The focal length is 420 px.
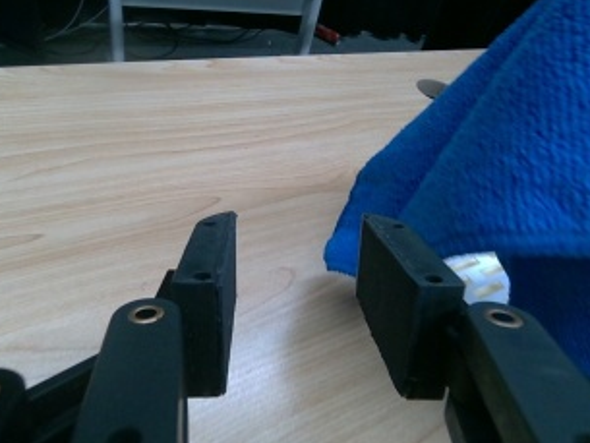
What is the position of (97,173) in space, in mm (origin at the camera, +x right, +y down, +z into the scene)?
(-119, -29, 244)

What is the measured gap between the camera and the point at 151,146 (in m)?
0.273

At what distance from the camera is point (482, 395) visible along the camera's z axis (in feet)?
0.206

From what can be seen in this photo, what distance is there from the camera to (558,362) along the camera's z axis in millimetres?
61

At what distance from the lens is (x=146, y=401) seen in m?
0.050

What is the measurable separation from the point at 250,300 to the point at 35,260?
0.106 metres

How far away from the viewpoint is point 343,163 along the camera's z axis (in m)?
0.308

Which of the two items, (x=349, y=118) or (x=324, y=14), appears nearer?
(x=349, y=118)

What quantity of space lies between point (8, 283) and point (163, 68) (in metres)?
0.229

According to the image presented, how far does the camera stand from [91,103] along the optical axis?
0.290 m

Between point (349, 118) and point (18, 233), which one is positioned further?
point (349, 118)

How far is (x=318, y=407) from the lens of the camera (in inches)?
7.02

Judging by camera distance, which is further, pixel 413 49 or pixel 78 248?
pixel 413 49

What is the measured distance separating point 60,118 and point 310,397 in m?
0.237

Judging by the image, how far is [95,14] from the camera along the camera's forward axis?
1.622 m

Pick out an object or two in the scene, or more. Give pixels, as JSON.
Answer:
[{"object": "blue cloth", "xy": [544, 138]}]

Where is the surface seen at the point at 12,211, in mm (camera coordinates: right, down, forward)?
(-149, -5, 208)

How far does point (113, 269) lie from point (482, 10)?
4.630 ft
